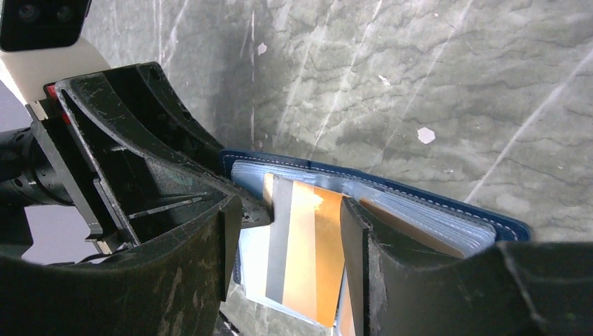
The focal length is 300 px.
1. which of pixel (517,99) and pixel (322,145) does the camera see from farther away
Pixel (322,145).
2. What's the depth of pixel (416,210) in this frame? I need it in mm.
129mm.
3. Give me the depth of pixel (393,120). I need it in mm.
134mm.
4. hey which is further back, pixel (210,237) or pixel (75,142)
Pixel (75,142).
